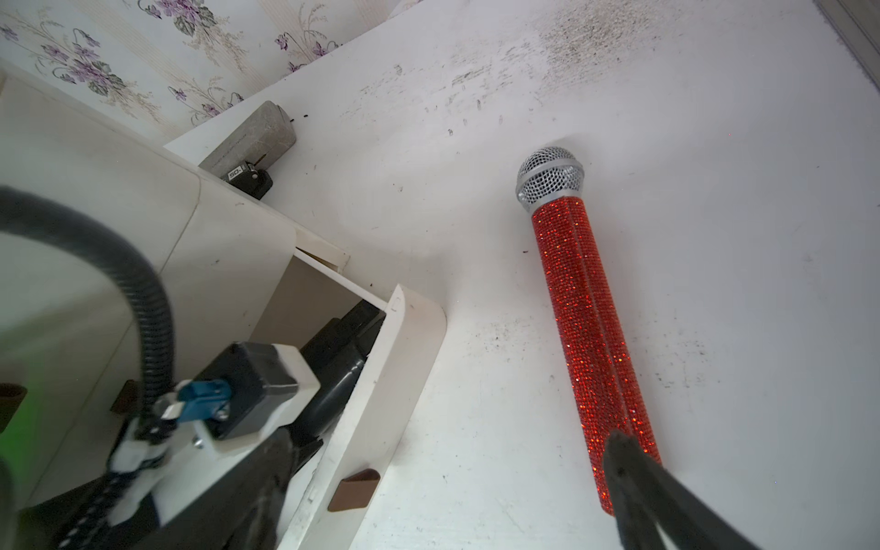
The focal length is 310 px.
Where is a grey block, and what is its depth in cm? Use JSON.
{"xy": [261, 140], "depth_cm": 40.7}
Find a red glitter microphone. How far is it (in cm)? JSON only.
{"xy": [609, 402], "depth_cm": 18.4}
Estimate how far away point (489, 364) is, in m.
0.251
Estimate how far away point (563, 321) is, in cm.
21.2
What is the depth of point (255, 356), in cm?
14.8
